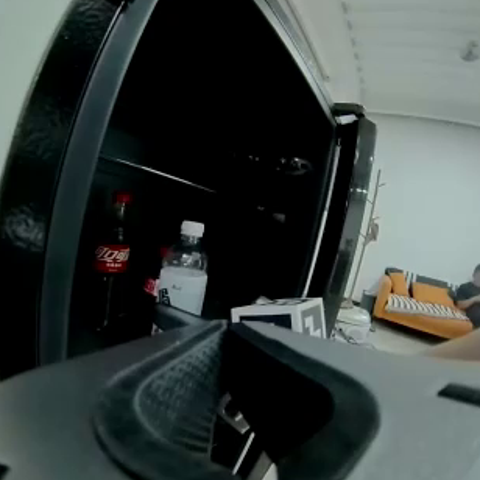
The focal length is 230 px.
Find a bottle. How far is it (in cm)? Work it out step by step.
Position in the image: (183, 284)
Edge pixels: (164, 261), (207, 270)
Size in the image = √((207 - 164)² + (270 - 261)²) = 44 px
Actual size ≈ 5.8 cm
Distance from the camera = focal length · actual size / size in the image = 230 · 5.8 / 44 = 30.3 cm
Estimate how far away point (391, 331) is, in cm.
207.9
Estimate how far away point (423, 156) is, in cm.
268.4
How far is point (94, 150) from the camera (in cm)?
9.4
